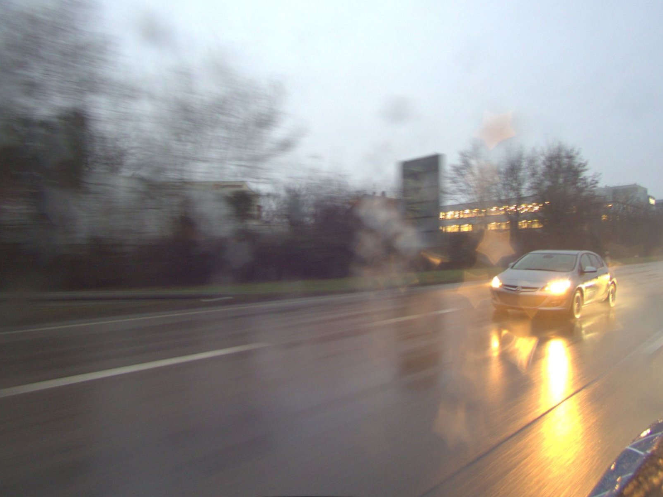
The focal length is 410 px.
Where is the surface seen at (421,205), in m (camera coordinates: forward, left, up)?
(20.31, -4.37, 2.02)

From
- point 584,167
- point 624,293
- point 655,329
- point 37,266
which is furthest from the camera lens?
point 584,167

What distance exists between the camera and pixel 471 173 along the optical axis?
40419 mm

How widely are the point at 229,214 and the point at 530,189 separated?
32.7 meters

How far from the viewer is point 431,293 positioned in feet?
43.7

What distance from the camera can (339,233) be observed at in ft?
68.3

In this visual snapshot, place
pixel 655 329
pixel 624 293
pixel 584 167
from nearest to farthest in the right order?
pixel 655 329 < pixel 624 293 < pixel 584 167

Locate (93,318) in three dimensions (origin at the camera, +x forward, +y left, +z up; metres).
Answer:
(7.91, 4.71, -1.34)

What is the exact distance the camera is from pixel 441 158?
19.5 meters

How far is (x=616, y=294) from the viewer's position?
11.0m

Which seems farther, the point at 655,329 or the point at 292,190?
the point at 292,190

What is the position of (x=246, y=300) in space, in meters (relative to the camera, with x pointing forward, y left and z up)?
(10.67, 2.24, -1.31)

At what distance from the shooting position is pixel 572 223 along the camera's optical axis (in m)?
42.6

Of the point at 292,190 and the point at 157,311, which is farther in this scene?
the point at 292,190

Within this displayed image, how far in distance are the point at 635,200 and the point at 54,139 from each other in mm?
83517

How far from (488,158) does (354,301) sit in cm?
3186

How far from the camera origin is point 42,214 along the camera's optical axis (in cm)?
1261

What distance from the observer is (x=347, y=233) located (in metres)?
19.8

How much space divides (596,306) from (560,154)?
113ft

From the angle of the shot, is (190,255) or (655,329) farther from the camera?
(190,255)

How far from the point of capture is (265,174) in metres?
17.3

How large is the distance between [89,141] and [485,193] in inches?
1371

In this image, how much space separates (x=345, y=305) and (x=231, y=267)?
629 centimetres
